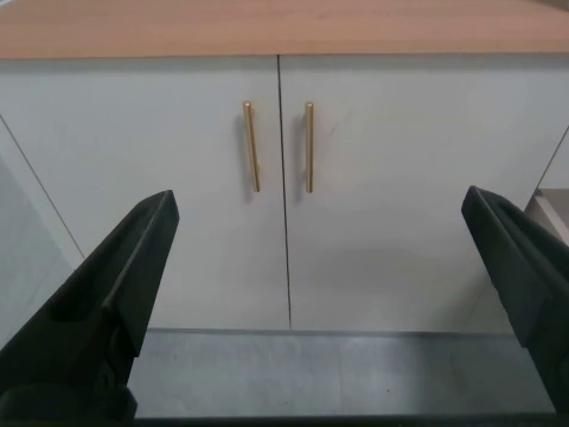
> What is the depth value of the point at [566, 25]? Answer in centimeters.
45.8 centimeters
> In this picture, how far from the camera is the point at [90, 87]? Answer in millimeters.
496 millimeters
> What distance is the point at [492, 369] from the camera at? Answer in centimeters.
90.4 centimeters
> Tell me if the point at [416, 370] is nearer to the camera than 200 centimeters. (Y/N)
Y
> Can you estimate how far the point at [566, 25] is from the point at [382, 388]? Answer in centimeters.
78.1 centimeters
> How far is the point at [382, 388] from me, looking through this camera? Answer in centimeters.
88.7 centimeters
